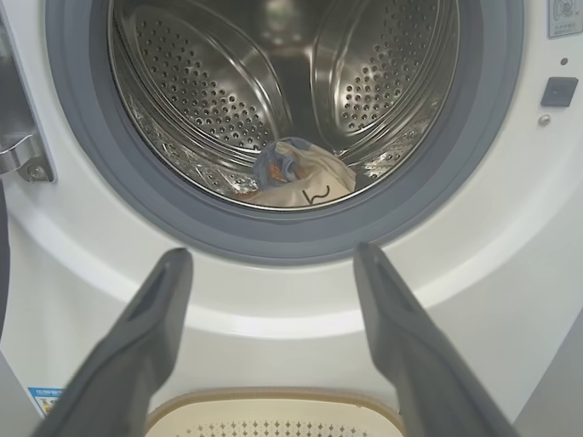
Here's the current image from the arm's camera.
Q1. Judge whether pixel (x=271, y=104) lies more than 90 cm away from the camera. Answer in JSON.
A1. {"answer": false}

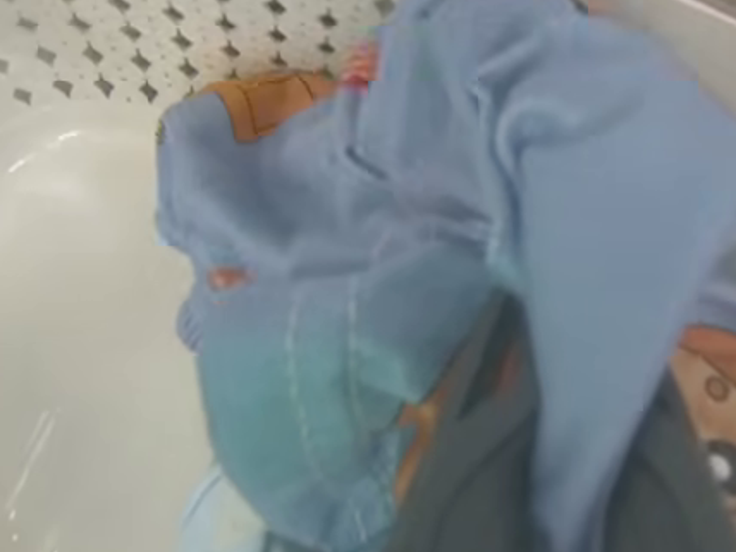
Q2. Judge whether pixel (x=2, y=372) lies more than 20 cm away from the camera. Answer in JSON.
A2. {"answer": true}

